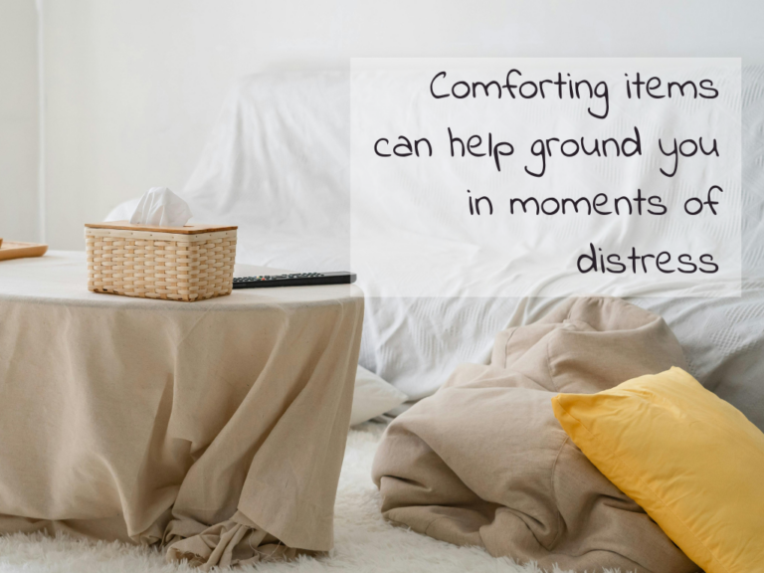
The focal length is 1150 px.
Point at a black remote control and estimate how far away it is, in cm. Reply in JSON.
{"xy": [293, 280], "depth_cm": 192.3}
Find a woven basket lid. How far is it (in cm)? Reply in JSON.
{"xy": [162, 229], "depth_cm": 174.5}
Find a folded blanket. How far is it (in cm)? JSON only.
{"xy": [526, 451], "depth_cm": 187.9}
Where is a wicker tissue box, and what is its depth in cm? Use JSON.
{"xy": [160, 260], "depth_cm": 175.6}
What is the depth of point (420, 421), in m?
1.998
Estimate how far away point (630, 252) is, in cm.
263.8
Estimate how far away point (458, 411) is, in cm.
198.7
